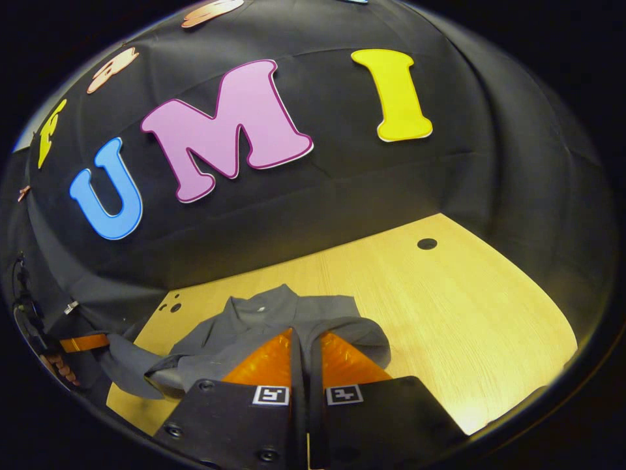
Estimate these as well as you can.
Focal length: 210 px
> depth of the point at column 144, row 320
574 millimetres
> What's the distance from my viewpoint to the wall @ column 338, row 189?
496 millimetres
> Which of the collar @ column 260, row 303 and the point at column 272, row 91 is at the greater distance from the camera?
the collar @ column 260, row 303
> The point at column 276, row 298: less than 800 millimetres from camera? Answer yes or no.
yes
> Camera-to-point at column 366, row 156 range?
446 millimetres
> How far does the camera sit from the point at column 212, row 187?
439 millimetres
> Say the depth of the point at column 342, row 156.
441 millimetres
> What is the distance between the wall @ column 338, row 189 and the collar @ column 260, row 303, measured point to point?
376 millimetres
